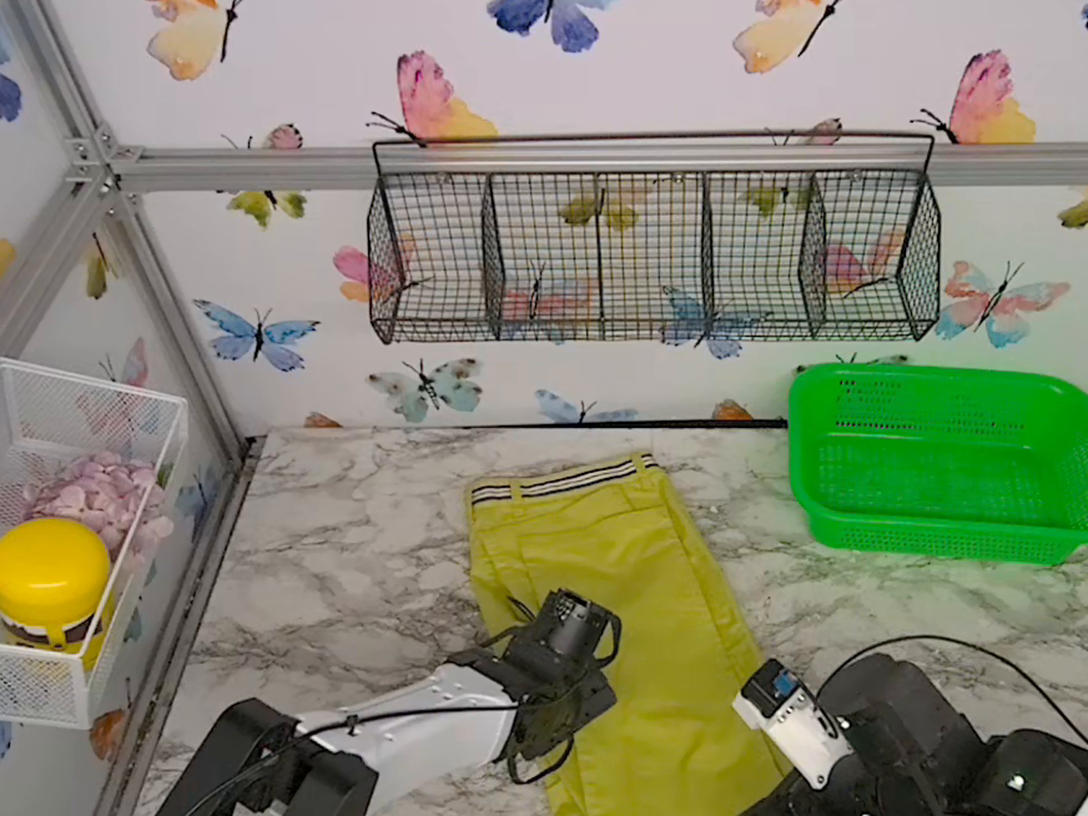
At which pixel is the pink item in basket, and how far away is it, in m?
(116, 495), 0.701 m
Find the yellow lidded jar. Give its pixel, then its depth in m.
(46, 578), 0.643 m
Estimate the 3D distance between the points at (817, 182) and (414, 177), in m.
0.403
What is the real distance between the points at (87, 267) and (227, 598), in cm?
38.1
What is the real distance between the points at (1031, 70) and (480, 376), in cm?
69.7
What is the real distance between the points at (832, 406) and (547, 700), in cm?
66.5
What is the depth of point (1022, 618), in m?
1.066
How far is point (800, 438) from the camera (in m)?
1.116
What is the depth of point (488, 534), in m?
1.109
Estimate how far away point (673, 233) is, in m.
0.983
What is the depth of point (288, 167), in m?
0.945
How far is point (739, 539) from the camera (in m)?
1.140
